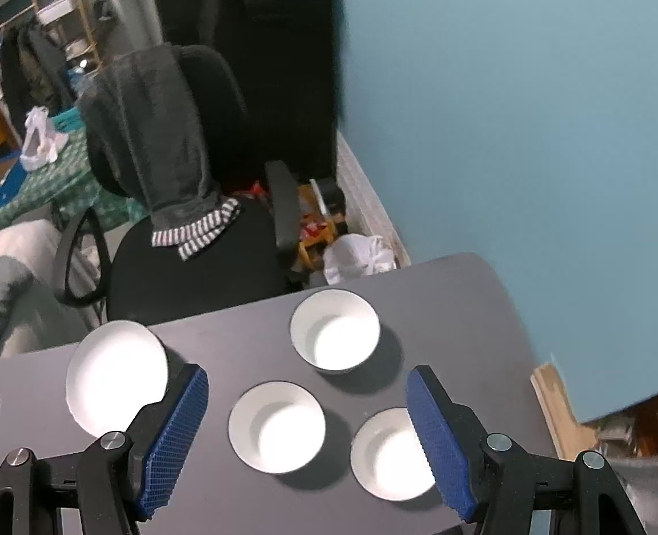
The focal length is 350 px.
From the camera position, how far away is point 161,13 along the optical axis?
0.650 meters

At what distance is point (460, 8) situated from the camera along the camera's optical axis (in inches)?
14.64

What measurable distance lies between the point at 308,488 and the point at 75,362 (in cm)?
36.3

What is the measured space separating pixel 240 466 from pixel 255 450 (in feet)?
0.106

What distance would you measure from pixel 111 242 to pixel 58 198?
1.138 ft

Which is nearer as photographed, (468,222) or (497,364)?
(497,364)

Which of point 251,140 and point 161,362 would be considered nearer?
point 161,362

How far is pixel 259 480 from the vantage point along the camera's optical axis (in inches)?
14.29

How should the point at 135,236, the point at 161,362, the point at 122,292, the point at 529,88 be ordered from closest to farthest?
1. the point at 529,88
2. the point at 161,362
3. the point at 122,292
4. the point at 135,236

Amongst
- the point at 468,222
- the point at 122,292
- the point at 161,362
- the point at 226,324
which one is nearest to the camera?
the point at 161,362

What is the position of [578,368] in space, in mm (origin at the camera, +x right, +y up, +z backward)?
(317, -122, -347)

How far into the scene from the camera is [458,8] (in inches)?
14.77

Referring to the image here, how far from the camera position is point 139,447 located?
67 millimetres

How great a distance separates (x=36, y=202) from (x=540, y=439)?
6.158 feet

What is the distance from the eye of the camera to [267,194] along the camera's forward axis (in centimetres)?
126.0

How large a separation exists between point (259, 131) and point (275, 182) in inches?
17.86

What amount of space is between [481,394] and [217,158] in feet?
2.512

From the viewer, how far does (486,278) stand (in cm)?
51.4

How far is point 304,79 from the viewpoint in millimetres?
962

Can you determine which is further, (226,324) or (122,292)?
(122,292)

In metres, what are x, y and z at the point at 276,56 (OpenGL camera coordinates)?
(-0.140, 0.604, -0.867)

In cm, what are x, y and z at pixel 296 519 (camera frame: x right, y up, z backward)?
(-3.4, -29.5, -33.6)

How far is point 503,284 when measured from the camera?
0.502 meters
